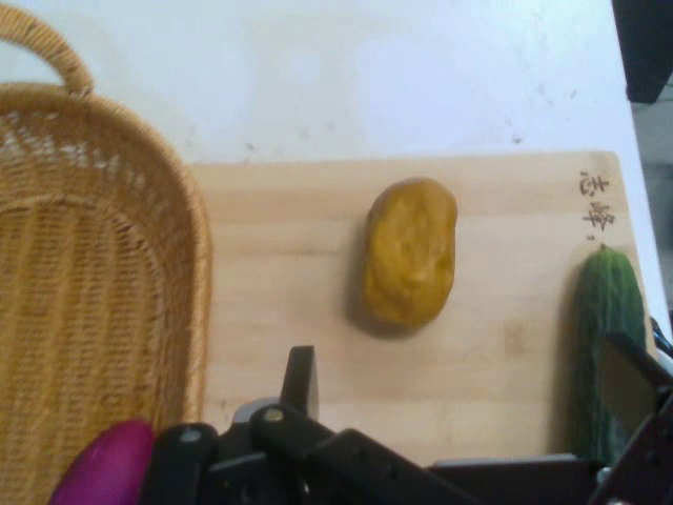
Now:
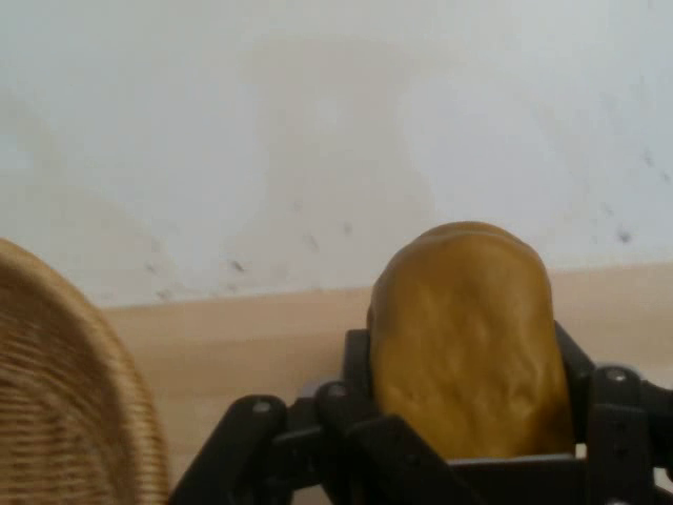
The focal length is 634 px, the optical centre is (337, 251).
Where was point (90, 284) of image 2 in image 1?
hidden
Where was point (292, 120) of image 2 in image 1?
[294, 45]
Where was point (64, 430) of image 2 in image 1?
[132, 237]
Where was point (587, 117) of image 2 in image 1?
[503, 57]
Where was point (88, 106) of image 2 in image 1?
[144, 25]
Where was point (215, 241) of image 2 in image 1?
[234, 126]
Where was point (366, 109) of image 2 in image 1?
[348, 41]
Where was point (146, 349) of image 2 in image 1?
hidden
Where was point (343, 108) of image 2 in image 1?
[331, 39]
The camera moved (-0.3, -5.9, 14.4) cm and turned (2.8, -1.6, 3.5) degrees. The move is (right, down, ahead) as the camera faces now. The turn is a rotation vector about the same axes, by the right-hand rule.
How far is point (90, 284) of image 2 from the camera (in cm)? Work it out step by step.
Same point in image 1: hidden, so can't triangulate
Estimated depth ≈ 32.8 cm
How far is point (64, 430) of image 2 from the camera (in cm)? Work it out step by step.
Same point in image 1: (132, 237)
Lens distortion: small
Corrected for the turn = (132, 237) rotated by (-2.8, 1.6, -3.5) degrees = (152, 280)
Disparity in y = 280 − 430 = -150 px
Pixels from centre = 280 − 251 = 29 px
Depth = (focal length × move down − pixels from centre × move ahead) / disparity = (634 × (-5.9) − 29 × 14.4) / (-150) = (-3740.6 − 417.6) / (-150) = -4158.2 / (-150) = 27.7 cm
